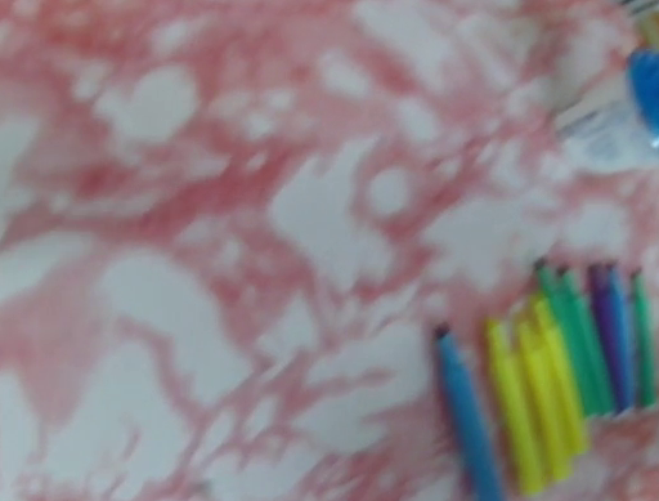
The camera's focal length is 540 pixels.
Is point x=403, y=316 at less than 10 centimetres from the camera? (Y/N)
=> N.
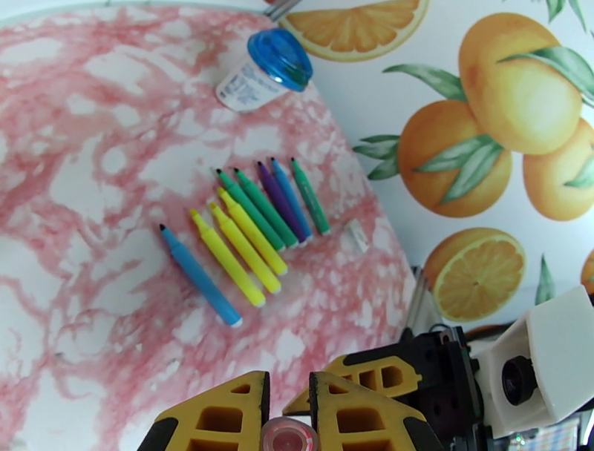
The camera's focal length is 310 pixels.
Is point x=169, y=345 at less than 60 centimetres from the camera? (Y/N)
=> Y.
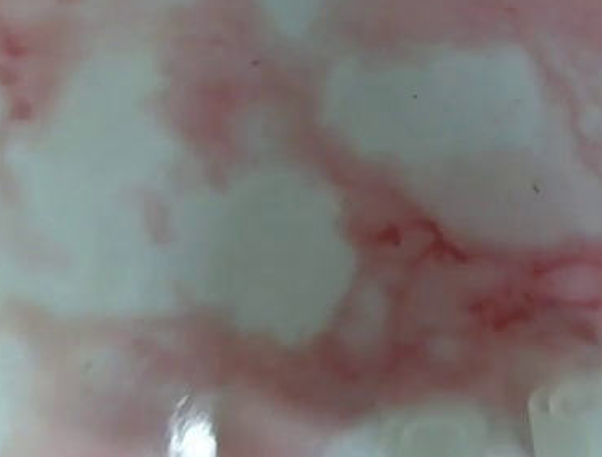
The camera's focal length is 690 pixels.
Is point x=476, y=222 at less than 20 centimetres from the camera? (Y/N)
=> Y.
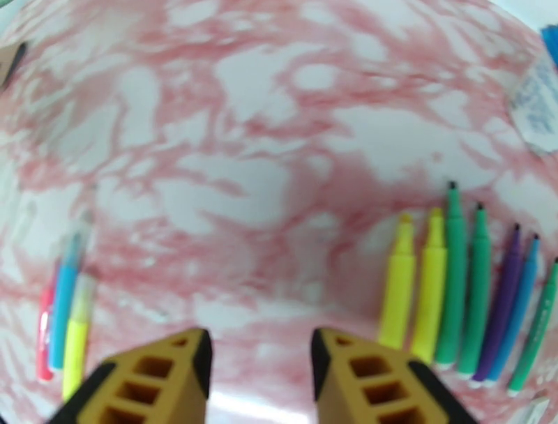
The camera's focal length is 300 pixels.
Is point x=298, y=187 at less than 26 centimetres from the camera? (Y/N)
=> Y.
